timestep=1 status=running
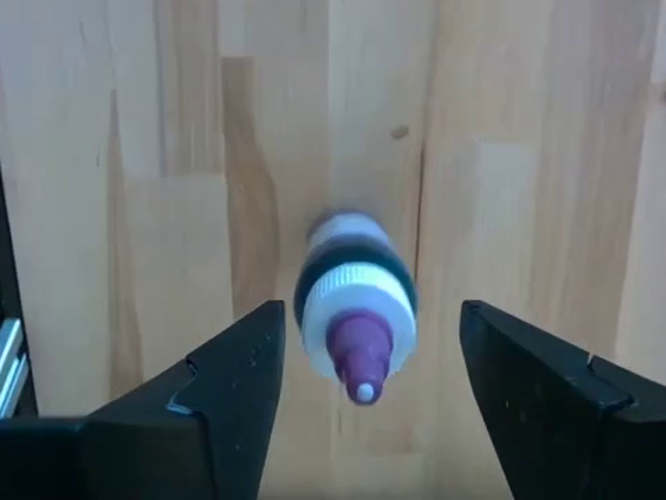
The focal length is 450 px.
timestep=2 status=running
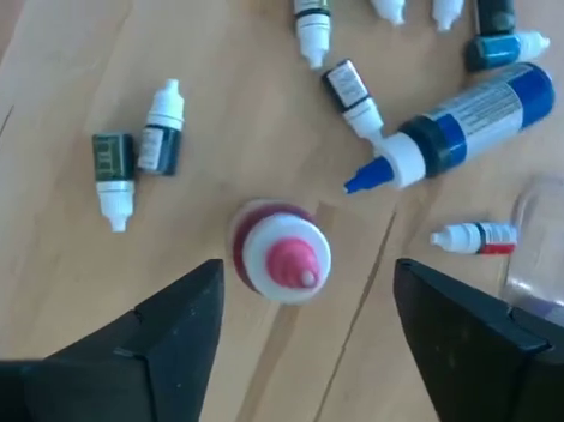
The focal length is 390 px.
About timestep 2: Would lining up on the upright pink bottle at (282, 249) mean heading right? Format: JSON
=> {"result": false}
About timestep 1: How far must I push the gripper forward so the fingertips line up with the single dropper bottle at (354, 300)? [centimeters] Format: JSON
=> {"result_cm": 0.6}
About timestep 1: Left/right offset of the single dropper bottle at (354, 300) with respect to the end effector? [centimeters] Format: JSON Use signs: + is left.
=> {"left_cm": 0.7}
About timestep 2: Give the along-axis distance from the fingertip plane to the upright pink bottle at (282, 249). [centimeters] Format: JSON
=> {"result_cm": 0.8}
